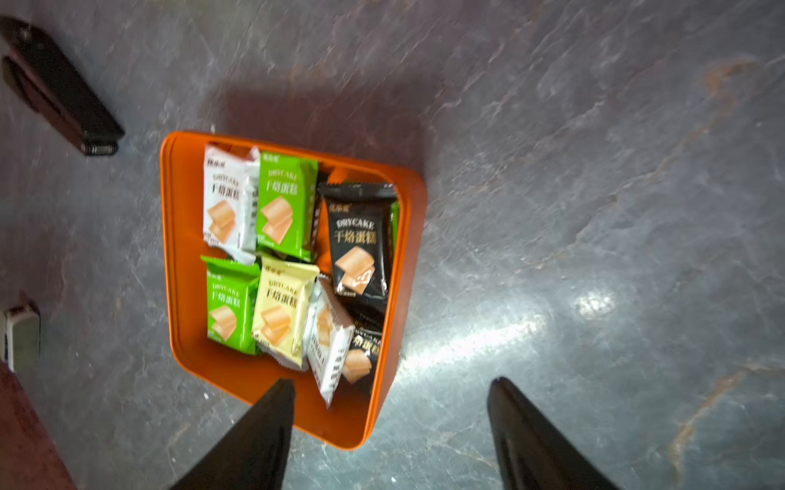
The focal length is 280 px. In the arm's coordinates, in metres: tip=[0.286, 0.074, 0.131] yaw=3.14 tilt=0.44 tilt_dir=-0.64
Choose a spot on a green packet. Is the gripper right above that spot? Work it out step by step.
Green packet: pixel (233, 279)
Spot straight below the gripper: (446, 279)
Error right in the picture: about -0.172 m
Error up in the picture: about -0.010 m
Picture right, in the arm's axes = (cos(yaw), sin(yaw)) = (cos(3.14), sin(3.14)) = (-1.000, 0.002)
Picture up, in the arm's axes = (-sin(yaw), cos(yaw)) = (-0.002, -1.000)
Move = error right * picture right + error up * picture up = -0.172 * (-1.000, 0.002) + (-0.010) * (-0.002, -1.000) = (0.172, 0.010) m
Goal = tip + move = (0.286, 0.074) + (0.172, 0.010) = (0.458, 0.084) m
Distance to move = sqrt(0.172^2 + 0.010^2) = 0.172 m
Lined up (within 0.02 m)? 0.172 >= 0.02, so no
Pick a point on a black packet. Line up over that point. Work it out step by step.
Black packet: pixel (358, 201)
Spot straight below the gripper: (446, 279)
Error right in the picture: about -0.058 m
Error up in the picture: about 0.055 m
Picture right, in the arm's axes = (cos(yaw), sin(yaw)) = (cos(3.14), sin(3.14)) = (-1.000, 0.002)
Picture up, in the arm's axes = (-sin(yaw), cos(yaw)) = (-0.002, -1.000)
Move = error right * picture right + error up * picture up = -0.058 * (-1.000, 0.002) + 0.055 * (-0.002, -1.000) = (0.058, -0.055) m
Goal = tip + move = (0.286, 0.074) + (0.058, -0.055) = (0.344, 0.019) m
Distance to move = sqrt(0.058^2 + (-0.055)^2) = 0.080 m
Lined up to begin with (within 0.02 m)? 0.080 >= 0.02, so no
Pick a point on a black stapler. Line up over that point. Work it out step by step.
Black stapler: pixel (72, 101)
Spot straight below the gripper: (446, 279)
Error right in the picture: about -0.367 m
Error up in the picture: about 0.137 m
Picture right, in the arm's axes = (cos(yaw), sin(yaw)) = (cos(3.14), sin(3.14)) = (-1.000, 0.002)
Picture up, in the arm's axes = (-sin(yaw), cos(yaw)) = (-0.002, -1.000)
Move = error right * picture right + error up * picture up = -0.367 * (-1.000, 0.002) + 0.137 * (-0.002, -1.000) = (0.367, -0.138) m
Goal = tip + move = (0.286, 0.074) + (0.367, -0.138) = (0.653, -0.064) m
Distance to move = sqrt(0.367^2 + (-0.138)^2) = 0.392 m
Lined up to begin with (within 0.02 m)? 0.392 >= 0.02, so no
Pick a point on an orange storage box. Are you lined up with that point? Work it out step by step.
Orange storage box: pixel (243, 375)
Spot straight below the gripper: (446, 279)
Error right in the picture: about -0.163 m
Error up in the picture: about -0.087 m
Picture right, in the arm's axes = (cos(yaw), sin(yaw)) = (cos(3.14), sin(3.14)) = (-1.000, 0.002)
Picture up, in the arm's axes = (-sin(yaw), cos(yaw)) = (-0.002, -1.000)
Move = error right * picture right + error up * picture up = -0.163 * (-1.000, 0.002) + (-0.087) * (-0.002, -1.000) = (0.163, 0.087) m
Goal = tip + move = (0.286, 0.074) + (0.163, 0.087) = (0.449, 0.161) m
Distance to move = sqrt(0.163^2 + 0.087^2) = 0.185 m
Lined up (within 0.02 m)? 0.185 >= 0.02, so no
